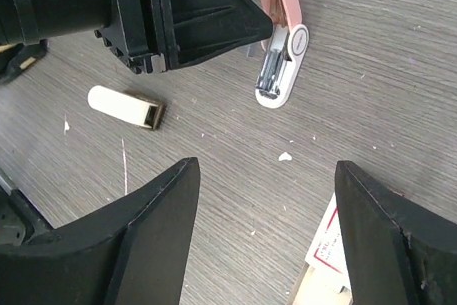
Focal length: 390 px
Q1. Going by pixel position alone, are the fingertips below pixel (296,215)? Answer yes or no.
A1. No

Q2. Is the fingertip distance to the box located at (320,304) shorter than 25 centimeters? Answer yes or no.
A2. Yes

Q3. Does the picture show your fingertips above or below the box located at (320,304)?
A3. Above

